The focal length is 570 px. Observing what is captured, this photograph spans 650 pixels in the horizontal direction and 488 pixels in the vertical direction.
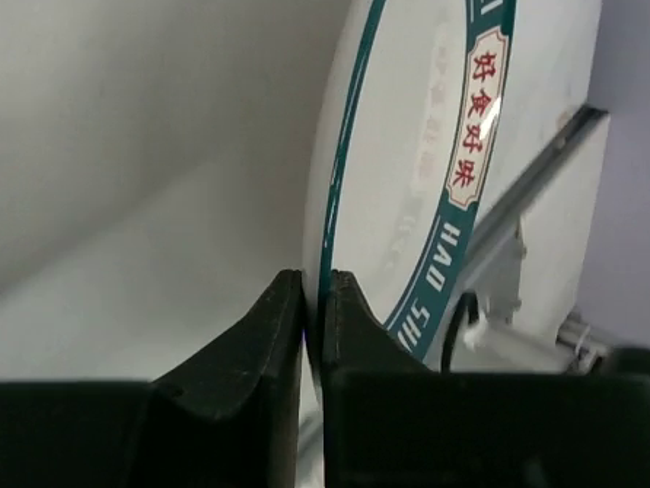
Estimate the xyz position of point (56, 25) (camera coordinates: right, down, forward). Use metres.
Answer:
(-0.066, -0.053, 0.137)

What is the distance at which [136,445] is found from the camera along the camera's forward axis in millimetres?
39

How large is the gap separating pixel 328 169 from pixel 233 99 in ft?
0.269

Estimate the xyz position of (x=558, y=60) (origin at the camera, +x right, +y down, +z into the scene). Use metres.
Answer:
(0.188, -0.148, 0.446)

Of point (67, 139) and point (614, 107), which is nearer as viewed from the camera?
point (67, 139)

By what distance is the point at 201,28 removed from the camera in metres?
0.170

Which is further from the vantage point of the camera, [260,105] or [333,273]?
[260,105]

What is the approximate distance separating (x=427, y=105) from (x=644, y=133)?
1.317 feet

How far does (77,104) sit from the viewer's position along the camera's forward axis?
0.149 meters

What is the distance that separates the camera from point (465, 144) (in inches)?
10.21

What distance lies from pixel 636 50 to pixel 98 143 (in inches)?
19.77

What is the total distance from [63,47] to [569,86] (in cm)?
45.8

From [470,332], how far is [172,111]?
29.6 centimetres

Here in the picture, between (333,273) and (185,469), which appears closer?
(185,469)

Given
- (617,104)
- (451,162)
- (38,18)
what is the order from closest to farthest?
1. (38,18)
2. (451,162)
3. (617,104)

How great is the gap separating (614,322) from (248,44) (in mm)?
664

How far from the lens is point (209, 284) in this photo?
0.699 feet

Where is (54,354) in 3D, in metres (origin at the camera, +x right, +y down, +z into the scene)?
(-0.080, 0.033, 0.171)

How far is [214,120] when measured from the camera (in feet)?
0.615

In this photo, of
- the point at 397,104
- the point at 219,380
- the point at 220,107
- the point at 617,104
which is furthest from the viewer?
the point at 617,104

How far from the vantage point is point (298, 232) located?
0.245 metres

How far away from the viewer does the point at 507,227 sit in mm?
435

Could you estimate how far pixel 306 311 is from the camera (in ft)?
0.438
